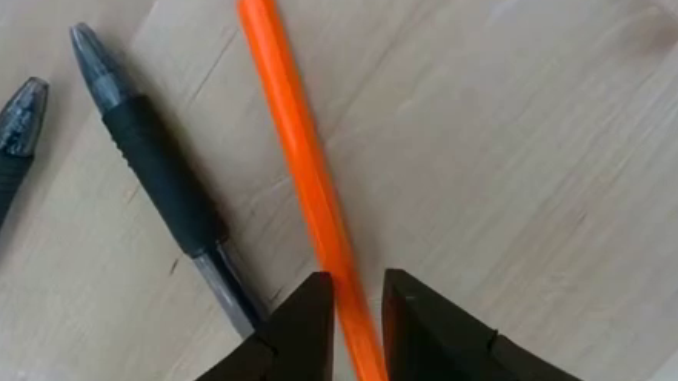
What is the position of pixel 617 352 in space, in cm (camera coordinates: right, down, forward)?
(6.3, 3.7, 11.7)

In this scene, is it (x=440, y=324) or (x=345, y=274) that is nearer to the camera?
(x=440, y=324)

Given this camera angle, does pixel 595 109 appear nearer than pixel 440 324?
No

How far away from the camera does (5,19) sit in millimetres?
102

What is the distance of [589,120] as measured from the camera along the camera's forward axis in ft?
0.35

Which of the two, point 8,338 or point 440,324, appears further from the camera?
point 8,338

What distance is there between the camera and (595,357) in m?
0.12

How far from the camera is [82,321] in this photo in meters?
0.11

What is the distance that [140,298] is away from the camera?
0.371 ft

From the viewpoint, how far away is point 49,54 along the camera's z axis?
10.3cm

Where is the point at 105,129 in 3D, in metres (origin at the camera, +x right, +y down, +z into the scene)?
(-0.052, -0.013, 0.106)

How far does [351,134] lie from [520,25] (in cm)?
4.0

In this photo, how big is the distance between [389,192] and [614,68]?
5.1 cm

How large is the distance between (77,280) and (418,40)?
94mm

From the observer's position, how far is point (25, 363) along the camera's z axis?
0.379 feet

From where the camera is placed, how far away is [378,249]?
0.366 feet

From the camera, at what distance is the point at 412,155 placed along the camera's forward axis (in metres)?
0.11

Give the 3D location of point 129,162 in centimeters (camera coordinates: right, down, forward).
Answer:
(-4.4, -0.6, 10.2)

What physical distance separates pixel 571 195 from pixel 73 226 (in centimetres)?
11.1

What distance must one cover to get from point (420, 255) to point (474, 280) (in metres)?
0.01

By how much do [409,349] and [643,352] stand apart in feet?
0.22
